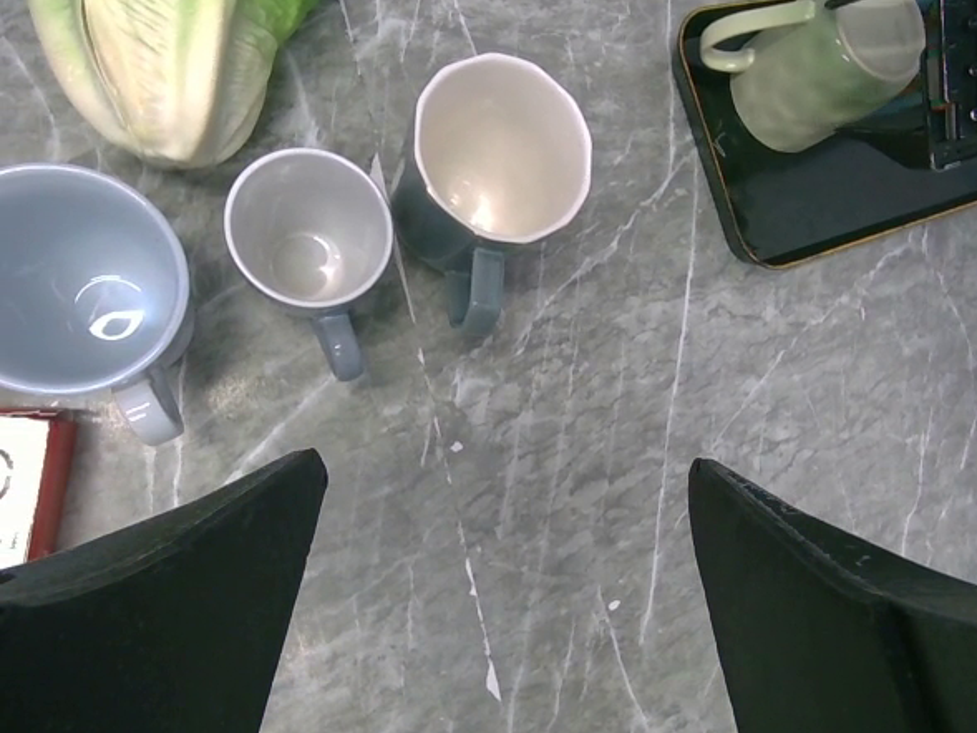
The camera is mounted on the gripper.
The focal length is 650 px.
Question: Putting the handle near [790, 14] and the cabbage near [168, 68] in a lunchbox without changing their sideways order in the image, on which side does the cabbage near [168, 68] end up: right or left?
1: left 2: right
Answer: 1

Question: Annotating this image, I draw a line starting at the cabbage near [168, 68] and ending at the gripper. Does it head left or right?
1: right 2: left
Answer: 1

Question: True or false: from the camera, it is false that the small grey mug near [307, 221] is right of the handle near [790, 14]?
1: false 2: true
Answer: 2

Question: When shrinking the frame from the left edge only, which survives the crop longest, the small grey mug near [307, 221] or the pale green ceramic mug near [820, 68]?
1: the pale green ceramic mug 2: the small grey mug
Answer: 1

